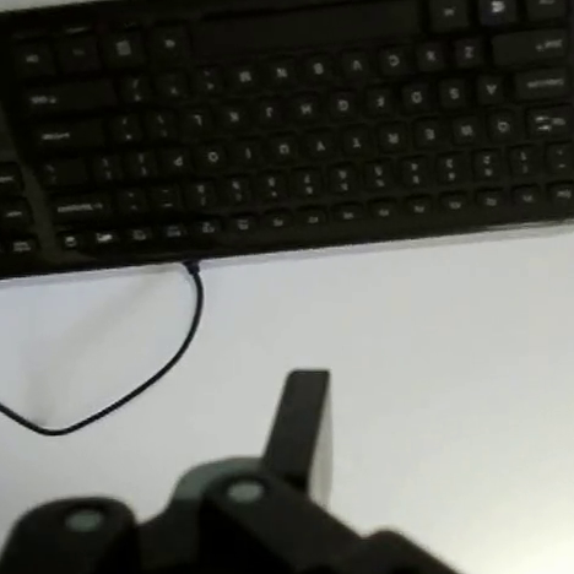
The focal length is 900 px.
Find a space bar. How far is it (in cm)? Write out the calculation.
Position in the image: (383, 20)
Edge pixels: (193, 39), (419, 16)
Size in the image = √((419 − 193)² + (39 − 16)²) = 227 px
True size ≈ 11.4 cm
Distance from the camera = focal length × true size ÷ size in the image = 900 × 11.4 ÷ 227 = 45.2 cm
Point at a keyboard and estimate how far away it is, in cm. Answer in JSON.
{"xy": [345, 108], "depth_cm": 46.0}
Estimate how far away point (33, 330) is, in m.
0.54
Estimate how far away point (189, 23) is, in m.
0.45
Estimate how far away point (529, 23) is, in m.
0.45
